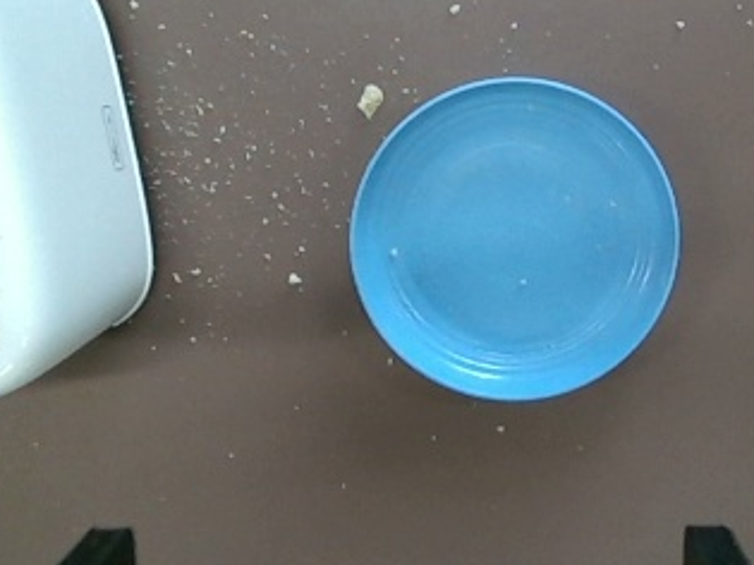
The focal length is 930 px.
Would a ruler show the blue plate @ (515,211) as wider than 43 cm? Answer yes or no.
No.
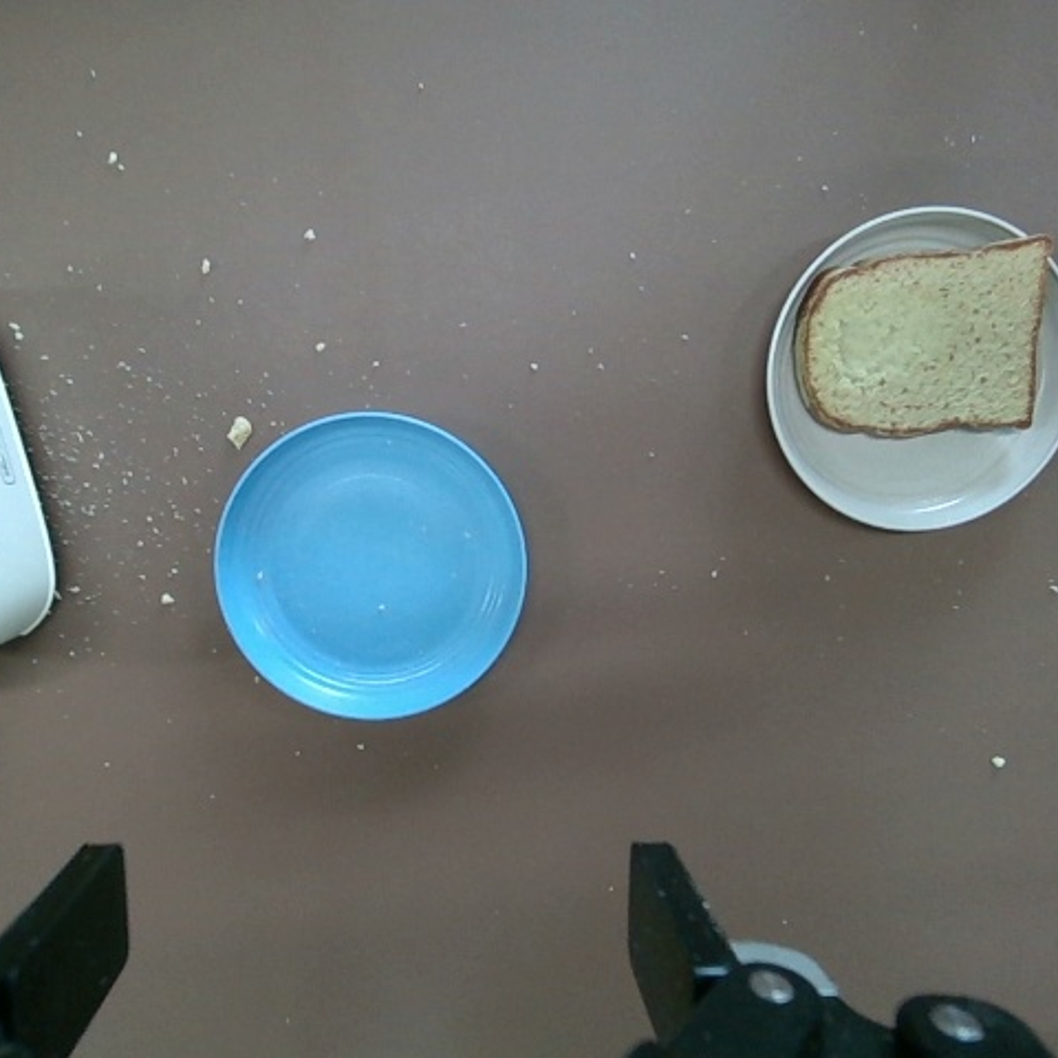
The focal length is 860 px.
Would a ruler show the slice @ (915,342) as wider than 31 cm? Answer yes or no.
No.
